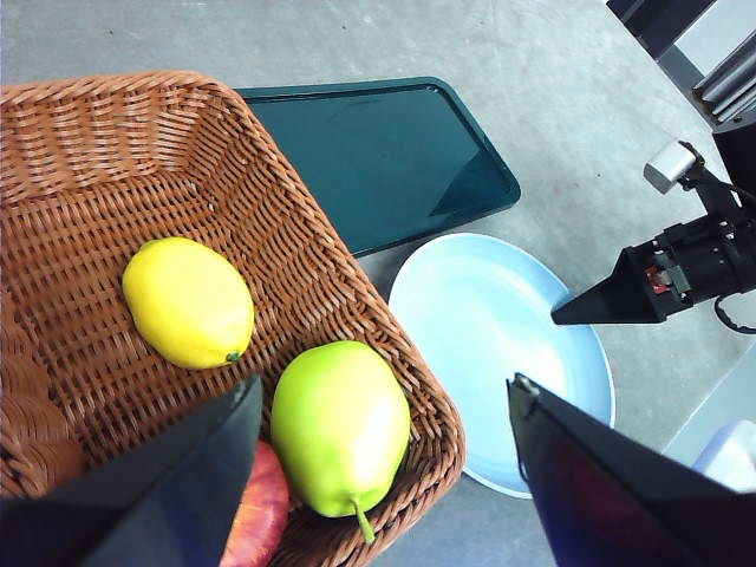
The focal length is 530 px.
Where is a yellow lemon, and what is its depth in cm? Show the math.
Location: (187, 301)
Edge pixels: (138, 252), (241, 355)
Size in pixels = sqrt((241 - 138)**2 + (355 - 252)**2) = 146 px
Actual size ~ 7.6 cm
Distance = focal length * actual size / size in pixels = 530 * 7.6 / 146 = 27.6 cm
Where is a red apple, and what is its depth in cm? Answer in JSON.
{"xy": [254, 509], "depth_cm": 5.6}
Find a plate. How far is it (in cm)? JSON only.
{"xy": [496, 343], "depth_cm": 42.6}
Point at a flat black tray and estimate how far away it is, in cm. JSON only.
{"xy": [378, 155], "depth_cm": 47.1}
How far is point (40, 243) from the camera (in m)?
0.300
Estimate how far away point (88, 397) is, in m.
0.271
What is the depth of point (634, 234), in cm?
60.0
